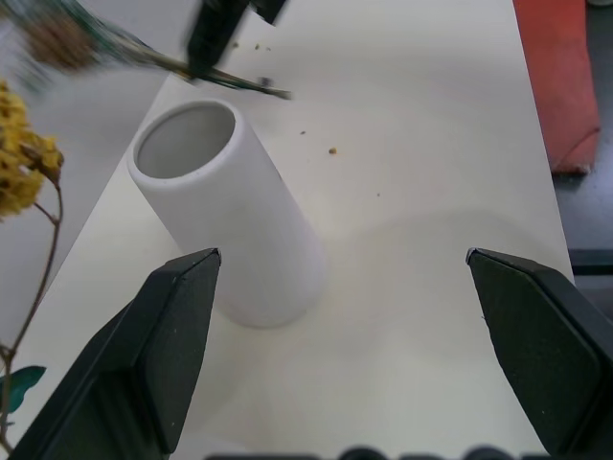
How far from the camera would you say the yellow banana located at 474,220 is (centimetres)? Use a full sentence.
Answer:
I can't see the yellow banana here.
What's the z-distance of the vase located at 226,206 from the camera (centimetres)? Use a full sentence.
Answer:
Along the camera's viewing axis, the vase located at 226,206 is 17.2 cm out.
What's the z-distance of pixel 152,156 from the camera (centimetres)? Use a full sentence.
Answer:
Relative to the camera, pixel 152,156 sits at a depth of 17.8 cm.
